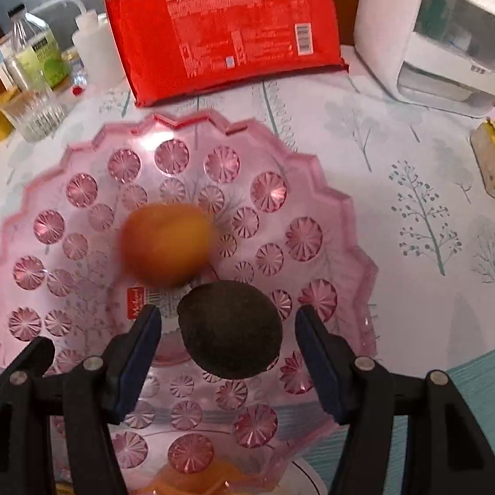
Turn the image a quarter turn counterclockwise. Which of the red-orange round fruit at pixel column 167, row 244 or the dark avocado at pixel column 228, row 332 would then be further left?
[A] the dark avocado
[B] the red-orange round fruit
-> B
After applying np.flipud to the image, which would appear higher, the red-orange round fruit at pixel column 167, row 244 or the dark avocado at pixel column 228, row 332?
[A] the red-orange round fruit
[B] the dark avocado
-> B
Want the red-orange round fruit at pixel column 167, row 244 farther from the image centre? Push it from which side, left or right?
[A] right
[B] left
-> A
